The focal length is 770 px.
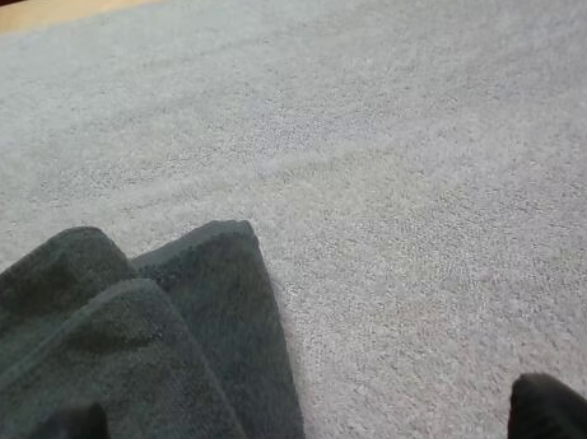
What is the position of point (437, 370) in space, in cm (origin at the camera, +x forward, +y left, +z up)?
(29.3, -5.4, -5.7)

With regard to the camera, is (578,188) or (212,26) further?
(212,26)

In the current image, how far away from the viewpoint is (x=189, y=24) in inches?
19.55

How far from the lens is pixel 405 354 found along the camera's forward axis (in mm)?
301

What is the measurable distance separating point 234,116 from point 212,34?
0.280ft

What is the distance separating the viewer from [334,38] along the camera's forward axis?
46.2 centimetres

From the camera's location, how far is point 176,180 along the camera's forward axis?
0.394 metres

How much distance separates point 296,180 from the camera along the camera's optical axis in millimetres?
381

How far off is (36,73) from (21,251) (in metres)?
0.157

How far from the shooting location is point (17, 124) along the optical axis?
1.475ft

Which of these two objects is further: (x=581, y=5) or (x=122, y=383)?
(x=581, y=5)

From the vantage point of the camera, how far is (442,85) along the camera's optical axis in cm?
41.5

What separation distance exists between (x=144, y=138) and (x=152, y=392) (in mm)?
189

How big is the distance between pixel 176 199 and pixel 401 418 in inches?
6.46

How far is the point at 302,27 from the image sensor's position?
1.557 ft

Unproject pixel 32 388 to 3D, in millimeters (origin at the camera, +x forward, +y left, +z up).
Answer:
(284, 97, -63)

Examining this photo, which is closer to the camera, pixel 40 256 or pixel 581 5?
pixel 40 256

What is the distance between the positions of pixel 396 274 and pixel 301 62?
0.170 meters

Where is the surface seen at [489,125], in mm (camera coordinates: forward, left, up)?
(388, -96, 46)

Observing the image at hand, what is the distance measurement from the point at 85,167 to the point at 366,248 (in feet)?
0.537

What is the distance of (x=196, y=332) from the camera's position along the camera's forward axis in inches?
11.64
